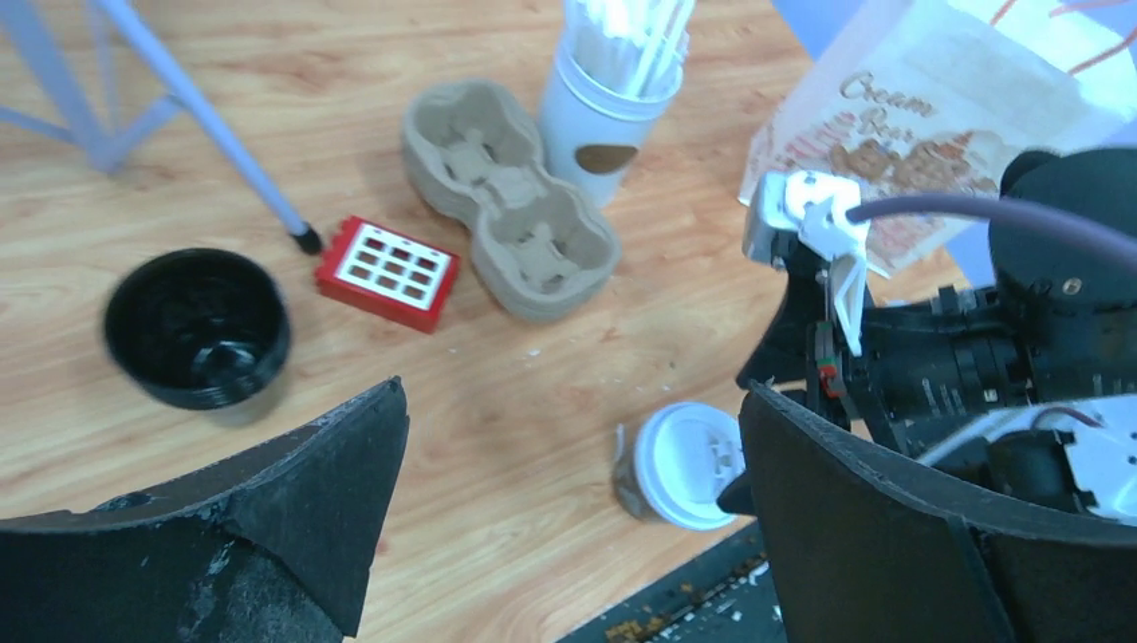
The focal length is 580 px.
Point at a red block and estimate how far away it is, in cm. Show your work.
Pixel: (385, 273)
Edge pixels: (326, 250), (446, 297)
Span in pixels = √((446 - 326)² + (297 - 250)²) = 129 px
Real span ≈ 9.9 cm
Distance = focal length × real span / span in pixels = 580 × 9.9 / 129 = 44.5 cm
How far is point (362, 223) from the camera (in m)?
0.471
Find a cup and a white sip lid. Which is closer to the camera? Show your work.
Cup: pixel (594, 121), depth ≈ 47.7 cm
White sip lid: pixel (688, 441), depth ≈ 40.3 cm
Compare the depths: 40.3 < 47.7
Answer: white sip lid
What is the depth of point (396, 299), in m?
0.454
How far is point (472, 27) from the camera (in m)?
0.646
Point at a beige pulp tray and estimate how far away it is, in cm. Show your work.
Pixel: (546, 244)
Edge pixels: (427, 92), (583, 303)
Span in pixels = √((583 - 427)² + (303 - 92)²) = 262 px
Real span ≈ 21.8 cm
Distance = focal length × real span / span in pixels = 580 × 21.8 / 262 = 48.3 cm
